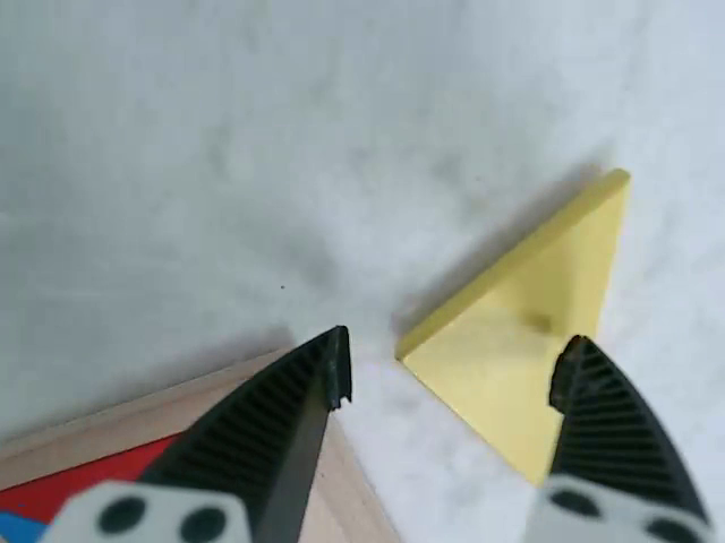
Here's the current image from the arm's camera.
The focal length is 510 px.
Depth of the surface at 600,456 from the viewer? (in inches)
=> ~3.4 in
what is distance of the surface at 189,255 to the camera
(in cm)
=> ~13.3 cm
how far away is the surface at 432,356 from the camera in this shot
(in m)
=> ~0.143 m
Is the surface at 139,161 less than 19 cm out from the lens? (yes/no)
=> Yes
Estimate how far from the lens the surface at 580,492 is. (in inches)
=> ~3.0 in
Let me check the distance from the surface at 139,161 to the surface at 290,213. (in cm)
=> ~3.7 cm
